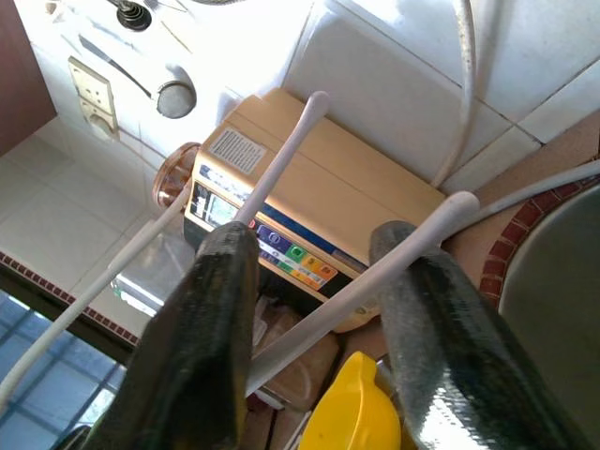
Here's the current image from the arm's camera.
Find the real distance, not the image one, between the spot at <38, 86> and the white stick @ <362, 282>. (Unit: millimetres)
Roughly 953mm.

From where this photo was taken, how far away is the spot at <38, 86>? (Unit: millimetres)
It's 791mm away.

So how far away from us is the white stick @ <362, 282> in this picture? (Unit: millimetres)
83mm from the camera.

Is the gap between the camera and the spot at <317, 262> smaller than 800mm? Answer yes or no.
Yes

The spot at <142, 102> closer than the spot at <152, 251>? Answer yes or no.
No

